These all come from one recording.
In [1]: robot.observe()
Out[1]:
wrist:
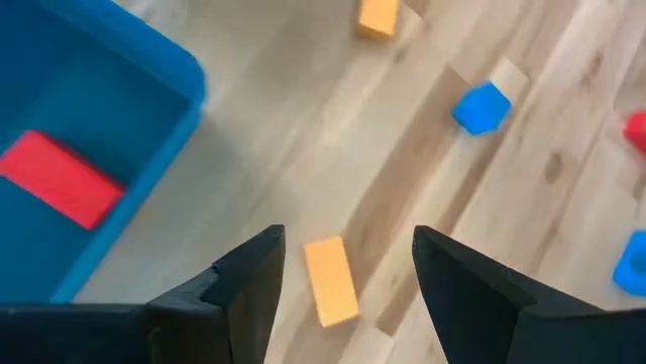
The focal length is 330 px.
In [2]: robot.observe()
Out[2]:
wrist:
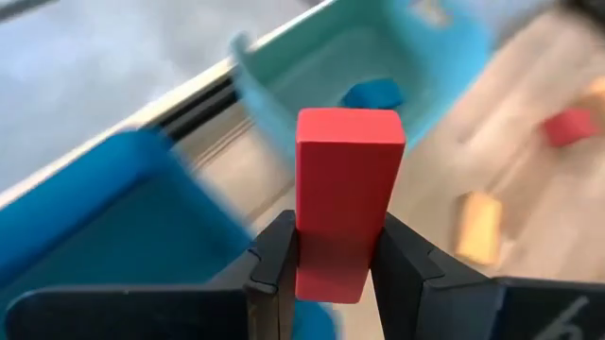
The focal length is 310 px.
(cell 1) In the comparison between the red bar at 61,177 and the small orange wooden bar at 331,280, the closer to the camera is the red bar.
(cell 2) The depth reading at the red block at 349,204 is 8.1 cm.
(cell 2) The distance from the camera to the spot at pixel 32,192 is 16.9 cm.
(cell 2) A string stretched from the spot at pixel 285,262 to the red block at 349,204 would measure 2.3 cm.
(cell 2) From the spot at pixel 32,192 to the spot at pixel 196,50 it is 131.0 cm.
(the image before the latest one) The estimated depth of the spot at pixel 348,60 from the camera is 27.2 cm.
